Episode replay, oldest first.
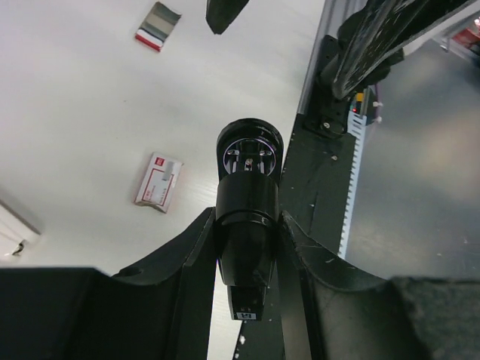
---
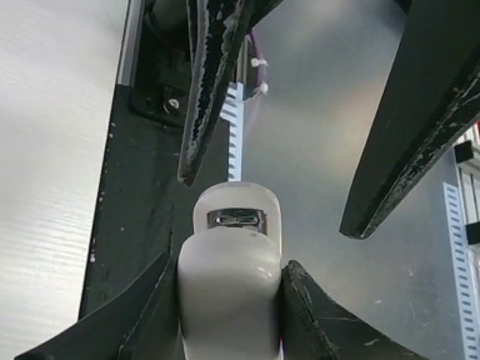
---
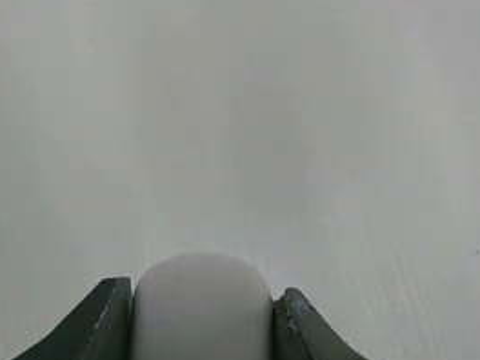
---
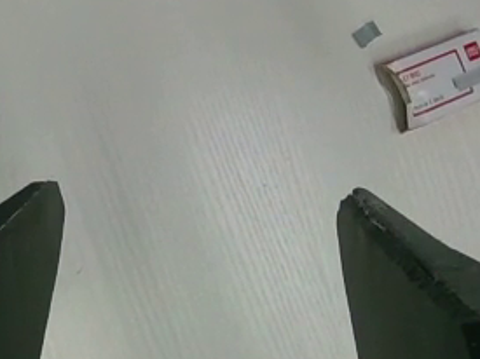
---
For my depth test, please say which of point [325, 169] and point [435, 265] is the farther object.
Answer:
Point [325, 169].
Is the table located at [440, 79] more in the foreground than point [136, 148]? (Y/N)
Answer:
N.
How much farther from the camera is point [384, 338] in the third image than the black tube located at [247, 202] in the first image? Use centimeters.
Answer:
19.7 cm.
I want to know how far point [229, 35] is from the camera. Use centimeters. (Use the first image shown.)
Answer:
46.3 cm.
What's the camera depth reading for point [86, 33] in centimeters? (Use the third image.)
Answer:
29.3 cm.
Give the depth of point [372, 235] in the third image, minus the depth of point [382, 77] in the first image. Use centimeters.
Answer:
-7.5 cm.
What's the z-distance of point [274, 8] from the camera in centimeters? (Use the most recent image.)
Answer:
36.0 cm.
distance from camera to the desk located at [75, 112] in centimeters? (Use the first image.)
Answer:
35.8 cm.
